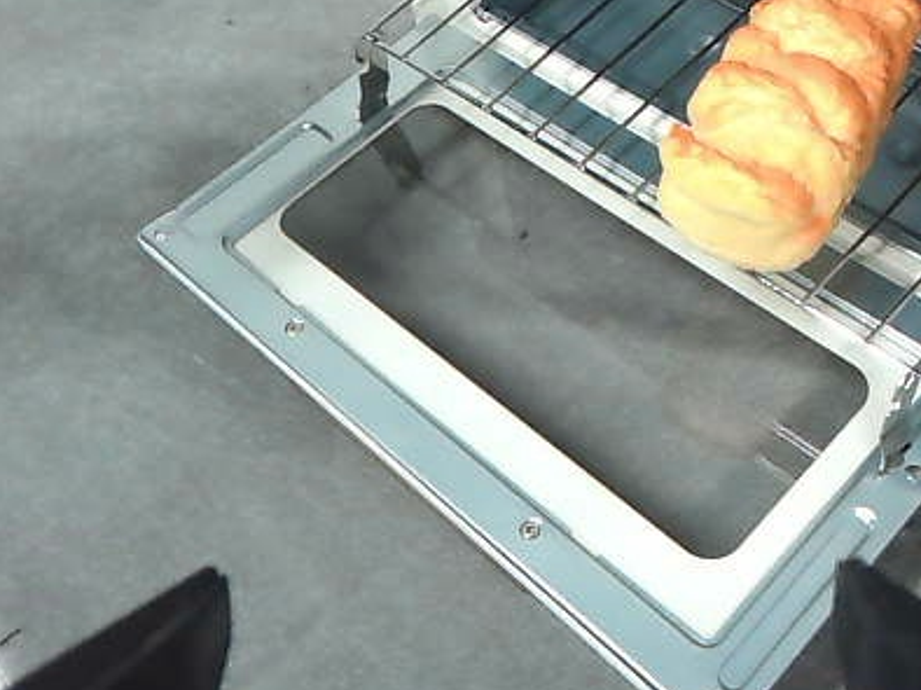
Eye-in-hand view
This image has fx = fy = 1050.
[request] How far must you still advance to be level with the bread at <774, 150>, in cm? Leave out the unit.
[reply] 20
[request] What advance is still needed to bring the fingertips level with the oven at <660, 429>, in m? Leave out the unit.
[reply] 0.25
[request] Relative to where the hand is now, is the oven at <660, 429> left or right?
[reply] right
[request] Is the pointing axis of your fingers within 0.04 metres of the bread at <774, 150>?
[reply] no
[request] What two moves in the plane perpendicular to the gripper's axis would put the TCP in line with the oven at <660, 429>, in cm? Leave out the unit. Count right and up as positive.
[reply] [5, -10]
